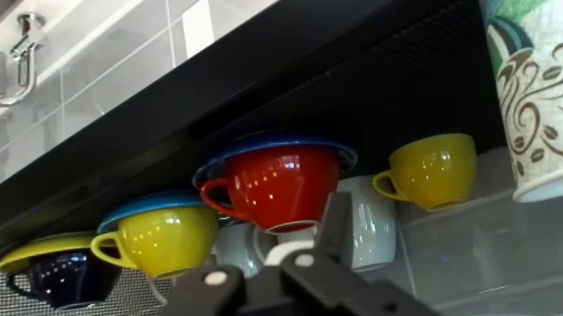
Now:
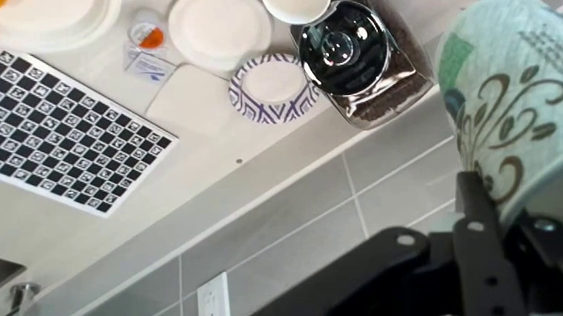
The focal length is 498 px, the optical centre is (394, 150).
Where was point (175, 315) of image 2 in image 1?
[165, 40]
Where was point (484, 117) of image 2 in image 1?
moved
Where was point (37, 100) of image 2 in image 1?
out of view
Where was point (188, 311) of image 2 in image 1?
[176, 32]
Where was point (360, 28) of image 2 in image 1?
out of view
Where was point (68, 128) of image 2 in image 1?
out of view
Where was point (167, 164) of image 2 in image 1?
out of view
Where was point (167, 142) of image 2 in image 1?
out of view
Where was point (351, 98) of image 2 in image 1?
out of view
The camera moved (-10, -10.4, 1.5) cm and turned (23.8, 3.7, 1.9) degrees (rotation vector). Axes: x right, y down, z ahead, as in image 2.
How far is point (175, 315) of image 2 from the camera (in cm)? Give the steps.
In image 1: (165, 40)
Lens distortion: small
With the camera's turn undone = (165, 40) rotated by (-23.8, -3.7, -1.9) degrees = (125, 258)
Disparity in y = 258 − 315 = -57 px
Pixels from centre = 258 − 150 = 108 px
Depth = (focal length × move down − pixels from centre × move ahead) / disparity = (498 × (-10.4) − 108 × 1.5) / (-57) = (-5179.2 − 162) / (-57) = -5341.2 / (-57) = 93.7 cm
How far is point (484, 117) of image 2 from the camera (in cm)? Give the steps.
In image 1: it moved, so can't triangulate
Depth ≈ 15.9 cm
